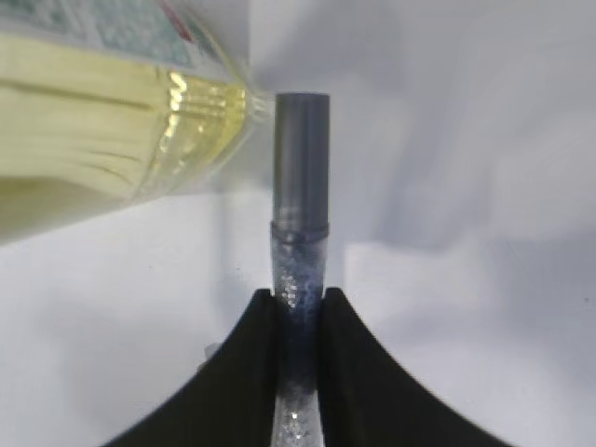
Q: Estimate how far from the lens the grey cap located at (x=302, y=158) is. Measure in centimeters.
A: 10.2 cm
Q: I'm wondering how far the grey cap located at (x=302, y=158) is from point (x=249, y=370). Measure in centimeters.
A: 4.6 cm
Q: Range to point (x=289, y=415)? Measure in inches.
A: 4.5 in
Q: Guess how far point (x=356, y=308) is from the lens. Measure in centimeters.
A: 17.1 cm
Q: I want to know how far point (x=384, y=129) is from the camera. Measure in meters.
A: 0.158 m
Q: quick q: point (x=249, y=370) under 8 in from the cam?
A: Yes
